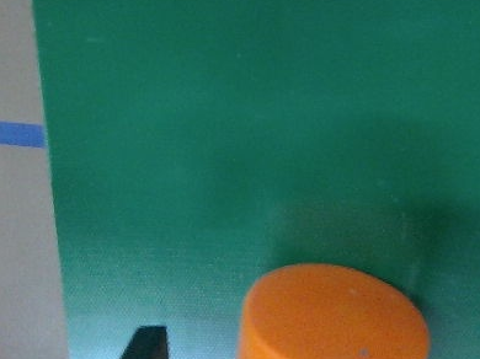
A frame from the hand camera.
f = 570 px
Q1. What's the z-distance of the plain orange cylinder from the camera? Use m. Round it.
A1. Estimated at 0.13 meters.

